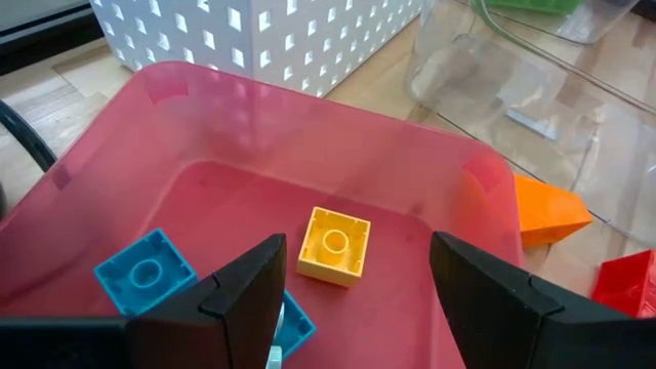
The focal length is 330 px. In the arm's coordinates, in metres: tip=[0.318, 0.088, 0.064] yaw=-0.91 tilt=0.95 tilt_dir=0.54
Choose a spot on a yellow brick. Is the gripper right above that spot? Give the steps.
Yellow brick: at (335, 244)
Spot straight below the gripper: (327, 307)
Error right in the image ≈ 0.002 m
Error up in the image ≈ 0.027 m
Image right, in the arm's axes = (cos(yaw), sin(yaw)) = (cos(-0.91), sin(-0.91)) = (0.614, -0.790)
Image up, in the arm's axes = (-sin(yaw), cos(yaw)) = (0.790, 0.614)
Move = error right × image right + error up × image up = 0.002 × (0.614, -0.790) + 0.027 × (0.790, 0.614) = (0.023, 0.015) m
New position = tip + move = (0.318, 0.088) + (0.023, 0.015) = (0.341, 0.103) m
Distance to move = √(0.023² + 0.015²) = 0.027 m
Lined up (within 0.02 m)? 0.027 ≥ 0.02, so no
